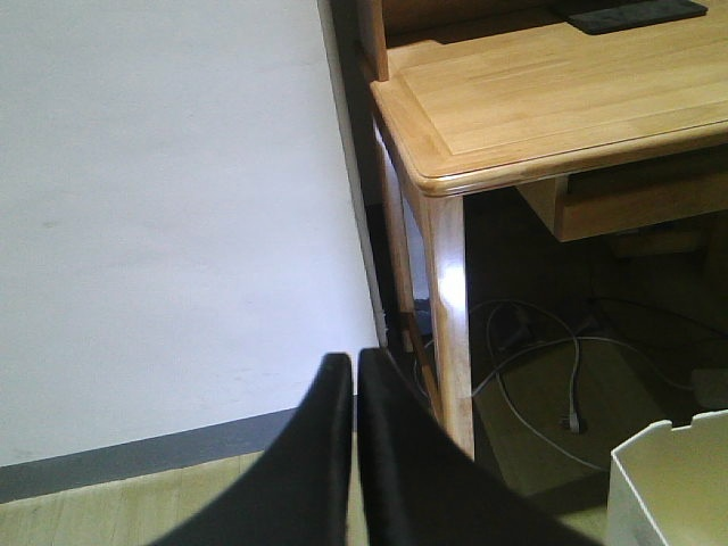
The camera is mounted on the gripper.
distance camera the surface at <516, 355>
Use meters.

1.337m

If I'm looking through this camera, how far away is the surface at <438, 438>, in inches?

3.3in

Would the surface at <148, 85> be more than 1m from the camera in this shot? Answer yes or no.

no

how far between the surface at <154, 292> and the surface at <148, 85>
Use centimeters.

35.1cm

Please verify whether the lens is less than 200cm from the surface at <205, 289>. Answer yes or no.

yes

